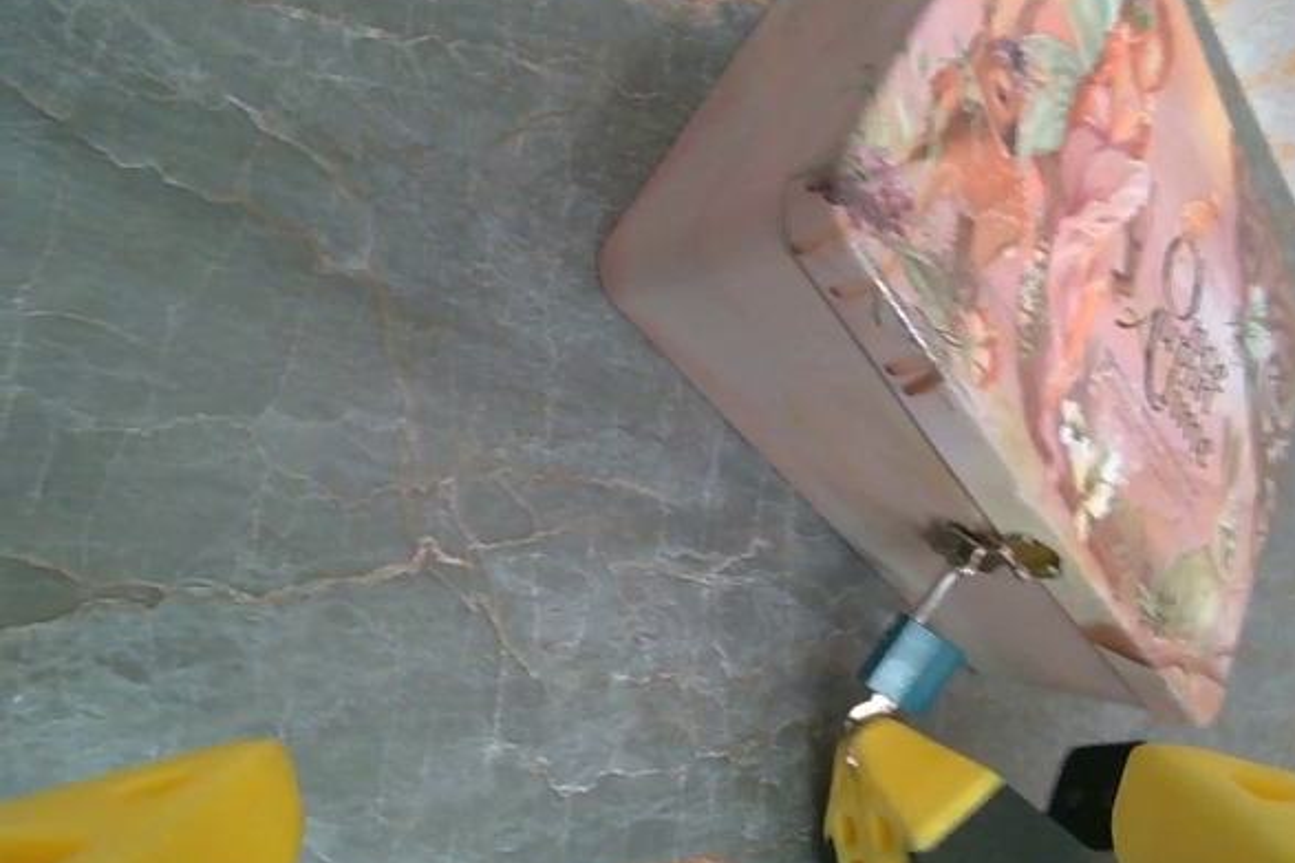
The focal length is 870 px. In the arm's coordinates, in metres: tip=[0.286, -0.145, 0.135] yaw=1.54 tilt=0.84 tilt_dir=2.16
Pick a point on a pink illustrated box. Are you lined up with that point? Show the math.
Pink illustrated box: at (958, 248)
Where the gripper would land if lowered straight down: (324, 628)
Error right in the picture ≈ 0.111 m
Error up in the picture ≈ 0.082 m
Picture right, in the arm's axes = (cos(yaw), sin(yaw)) = (cos(1.54), sin(1.54)) = (0.031, 1.000)
Picture up, in the arm's axes = (-sin(yaw), cos(yaw)) = (-1.000, 0.031)
Move = error right · picture right + error up · picture up = 0.111 · (0.031, 1.000) + 0.082 · (-1.000, 0.031) = (-0.079, 0.114) m
Target = tip + move = (0.286, -0.145) + (-0.079, 0.114) = (0.207, -0.031) m
Distance to move = √((-0.079)² + 0.114²) = 0.139 m
Lined up (within 0.02 m)? 0.139 ≥ 0.02, so no
